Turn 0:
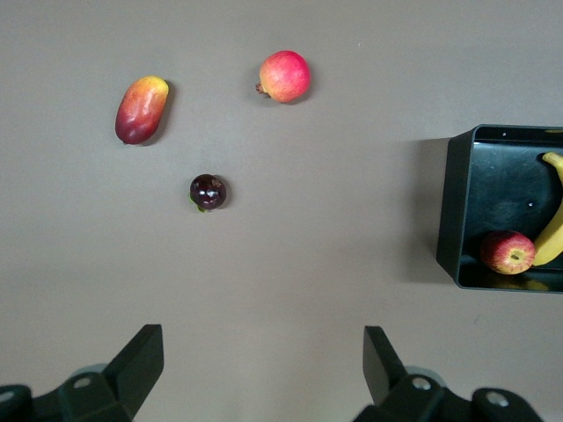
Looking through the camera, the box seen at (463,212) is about 496 mm away.
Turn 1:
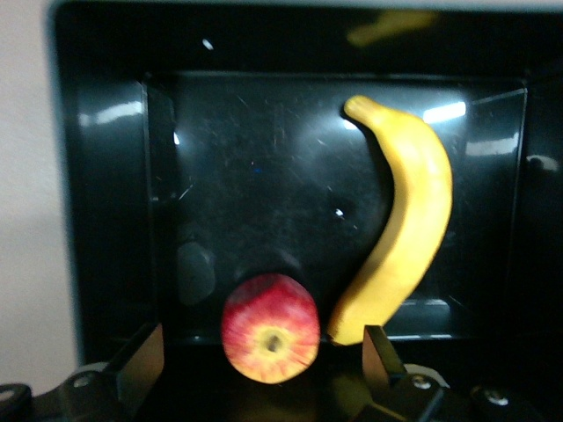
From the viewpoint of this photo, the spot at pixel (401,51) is 218 mm away.
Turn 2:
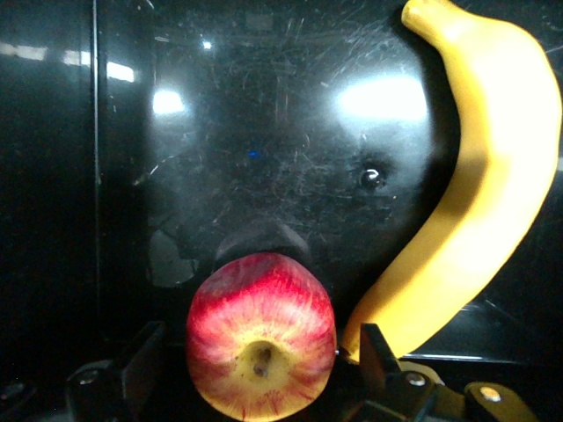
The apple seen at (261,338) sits 135 mm from the camera.
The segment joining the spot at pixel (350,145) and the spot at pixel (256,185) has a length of 56 mm.
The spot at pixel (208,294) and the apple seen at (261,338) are 29 mm apart.
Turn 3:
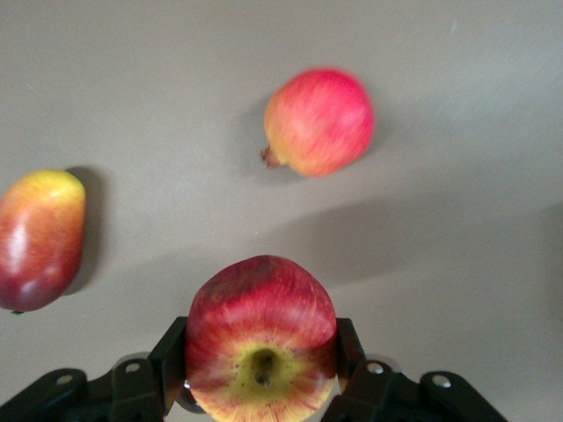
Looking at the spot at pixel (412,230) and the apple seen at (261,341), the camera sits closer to the apple seen at (261,341).
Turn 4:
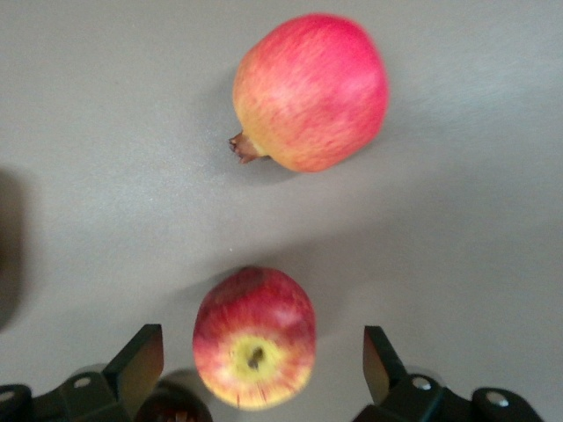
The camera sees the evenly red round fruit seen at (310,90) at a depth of 143 mm.
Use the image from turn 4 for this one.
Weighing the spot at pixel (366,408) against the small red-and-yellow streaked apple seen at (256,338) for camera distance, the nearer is the spot at pixel (366,408).
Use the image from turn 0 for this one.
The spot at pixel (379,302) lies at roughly 624 mm from the camera.
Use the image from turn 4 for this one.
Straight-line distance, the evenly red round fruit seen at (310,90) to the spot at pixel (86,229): 174 mm.
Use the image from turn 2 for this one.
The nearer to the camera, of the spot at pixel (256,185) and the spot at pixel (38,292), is the spot at pixel (38,292).
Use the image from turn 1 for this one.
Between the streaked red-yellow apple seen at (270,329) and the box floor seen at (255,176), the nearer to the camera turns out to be the streaked red-yellow apple.
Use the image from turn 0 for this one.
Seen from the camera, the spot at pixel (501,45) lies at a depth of 550 mm.
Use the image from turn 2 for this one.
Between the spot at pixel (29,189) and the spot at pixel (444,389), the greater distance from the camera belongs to the spot at pixel (29,189).
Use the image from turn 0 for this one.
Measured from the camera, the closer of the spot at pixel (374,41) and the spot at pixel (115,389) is the spot at pixel (115,389).
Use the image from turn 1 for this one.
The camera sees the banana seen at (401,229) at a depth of 244 mm.
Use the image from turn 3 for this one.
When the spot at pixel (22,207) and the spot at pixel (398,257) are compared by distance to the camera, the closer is the spot at pixel (22,207).
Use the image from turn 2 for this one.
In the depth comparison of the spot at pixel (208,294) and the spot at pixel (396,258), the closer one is the spot at pixel (208,294).
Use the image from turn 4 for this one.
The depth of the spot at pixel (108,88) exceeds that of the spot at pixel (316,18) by 61 mm.
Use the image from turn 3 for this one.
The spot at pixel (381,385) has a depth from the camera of 103 mm.
